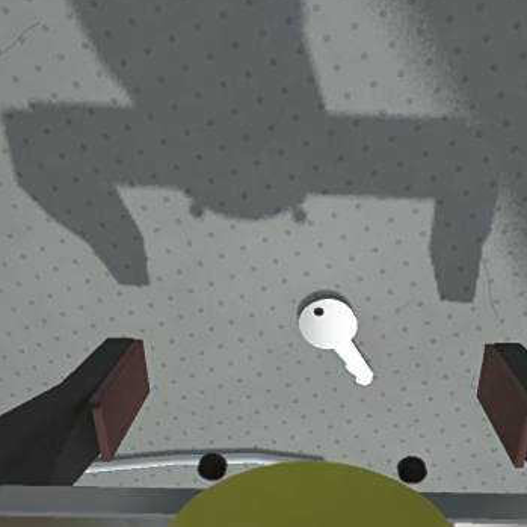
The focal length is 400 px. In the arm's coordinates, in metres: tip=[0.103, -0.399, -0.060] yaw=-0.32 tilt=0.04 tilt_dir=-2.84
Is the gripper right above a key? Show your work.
Key: at (334, 331)
Going straight down, the gripper lands at: (316, 323)
Error right in the picture ≈ 0.006 m
Error up in the picture ≈ -0.003 m
Picture right, in the arm's axes = (cos(yaw), sin(yaw)) = (cos(-0.32), sin(-0.32)) = (0.949, -0.315)
Picture up, in the arm's axes = (-sin(yaw), cos(yaw)) = (0.315, 0.949)
Move = error right × picture right + error up × picture up = 0.006 × (0.949, -0.315) + (-0.003) × (0.315, 0.949) = (0.005, -0.005) m
Goal = tip + move = (0.103, -0.399) + (0.005, -0.005) = (0.108, -0.404) m
Distance to move = √(0.005² + (-0.005)²) = 0.007 m
Lined up (within 0.02 m)? 0.007 < 0.02, so yes
